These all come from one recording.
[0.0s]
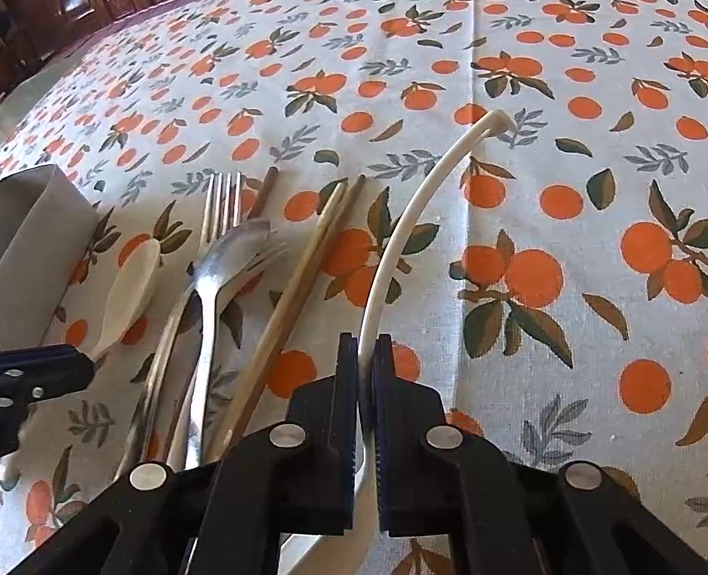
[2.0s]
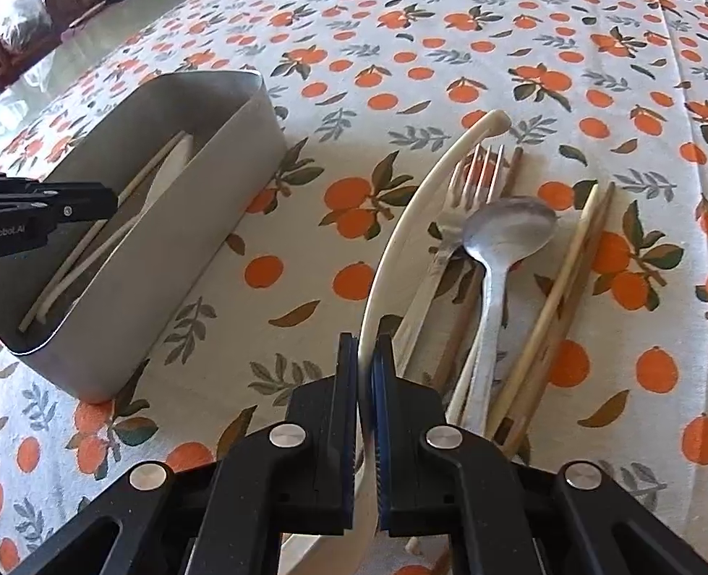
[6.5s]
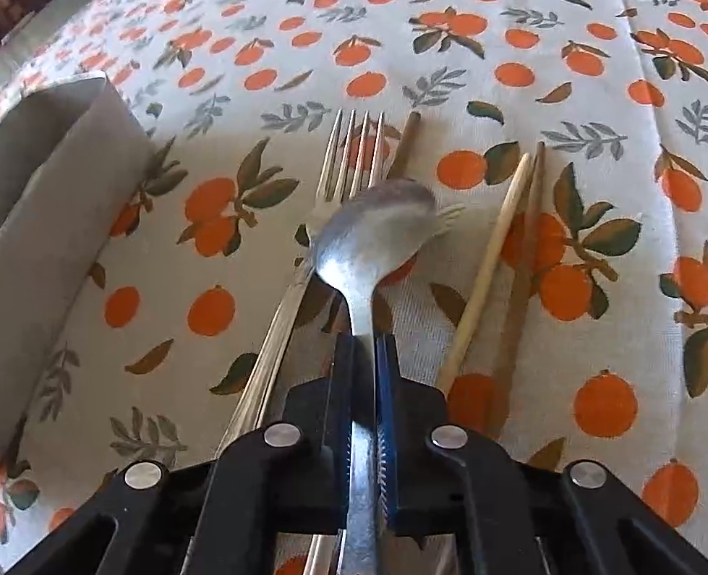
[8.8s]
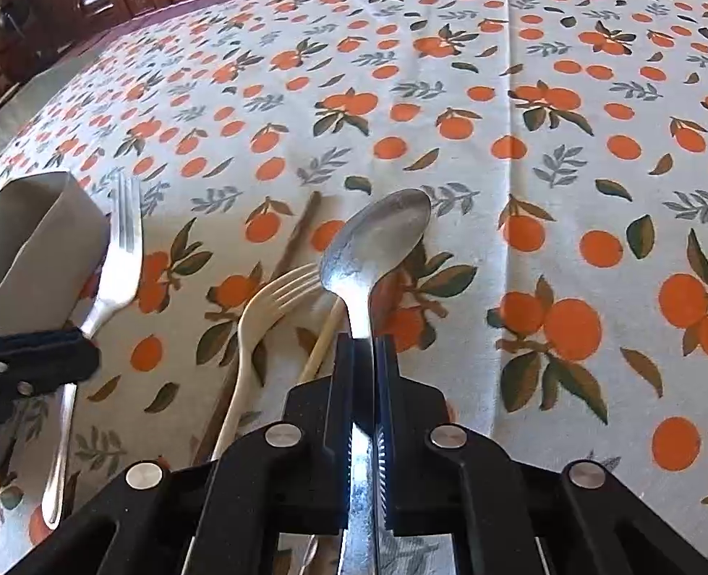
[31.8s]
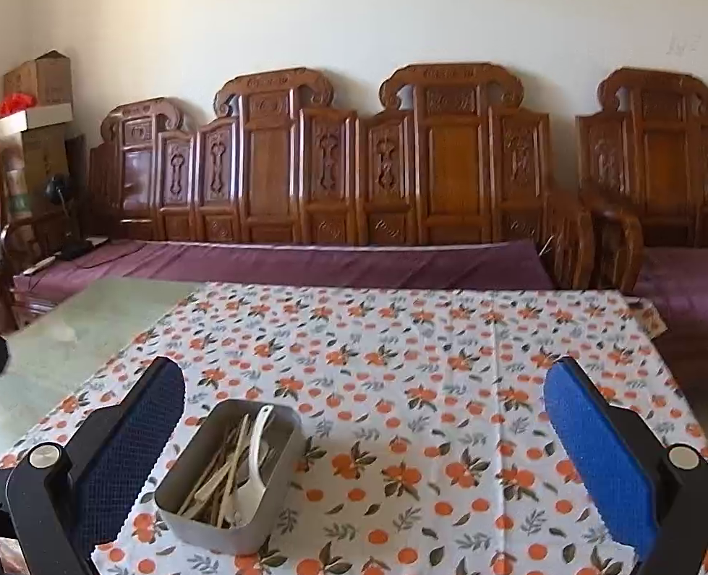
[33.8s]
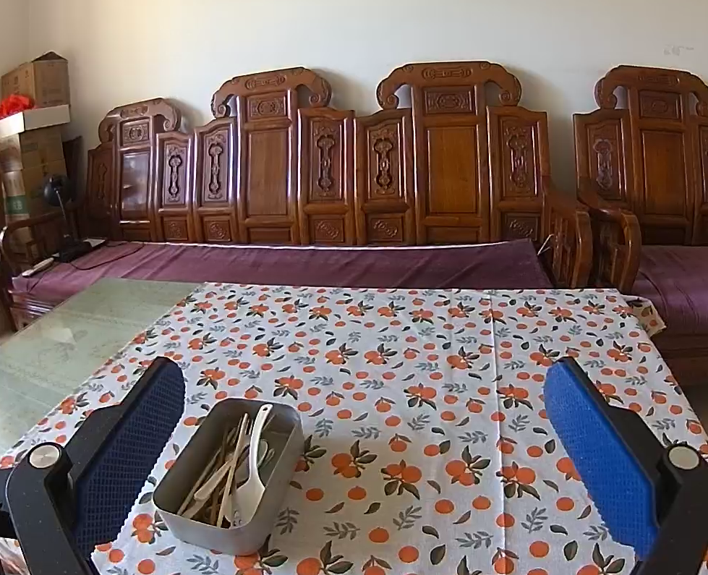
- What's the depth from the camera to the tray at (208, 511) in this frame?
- The estimated depth of the tray at (208, 511) from the camera is 44.2 cm.
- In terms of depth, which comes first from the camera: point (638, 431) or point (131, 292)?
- Out of point (638, 431) and point (131, 292), closest to the camera is point (638, 431).
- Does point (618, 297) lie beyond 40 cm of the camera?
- Yes
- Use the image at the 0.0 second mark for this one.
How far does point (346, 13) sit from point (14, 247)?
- Straight-line distance, point (14, 247) to point (346, 13): 35.0 cm.
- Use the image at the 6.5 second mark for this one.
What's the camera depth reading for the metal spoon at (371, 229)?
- The metal spoon at (371, 229) sits 14.7 cm from the camera.
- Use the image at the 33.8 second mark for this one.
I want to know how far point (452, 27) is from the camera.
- The distance between the lens and point (452, 27) is 137.9 cm.
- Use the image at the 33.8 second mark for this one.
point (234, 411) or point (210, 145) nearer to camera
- Looking at point (234, 411) and point (210, 145), what sits nearer the lens is point (234, 411).
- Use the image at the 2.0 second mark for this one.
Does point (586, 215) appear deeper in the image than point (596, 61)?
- No
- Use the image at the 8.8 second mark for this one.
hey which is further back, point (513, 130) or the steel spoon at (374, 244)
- Comparing point (513, 130) with the steel spoon at (374, 244), the object at greater depth is point (513, 130).
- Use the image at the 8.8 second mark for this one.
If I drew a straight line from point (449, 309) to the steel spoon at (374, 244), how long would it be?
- As the crow flies, point (449, 309) to the steel spoon at (374, 244) is 5.4 cm.
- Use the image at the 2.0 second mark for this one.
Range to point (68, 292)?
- The scene depth at point (68, 292) is 24.2 cm.
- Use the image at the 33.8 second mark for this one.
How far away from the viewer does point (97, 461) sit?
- Point (97, 461) appears at a camera distance of 7.6 cm.
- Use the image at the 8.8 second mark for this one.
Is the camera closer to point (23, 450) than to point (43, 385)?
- No
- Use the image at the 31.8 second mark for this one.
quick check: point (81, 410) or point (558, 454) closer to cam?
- Depth-wise, of point (81, 410) and point (558, 454), the nearer is point (558, 454).
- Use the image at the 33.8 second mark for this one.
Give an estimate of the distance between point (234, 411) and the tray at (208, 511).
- A straight line from point (234, 411) to the tray at (208, 511) would be 16.2 cm long.
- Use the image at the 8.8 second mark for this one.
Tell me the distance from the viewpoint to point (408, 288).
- The camera sees point (408, 288) at a depth of 19.4 cm.
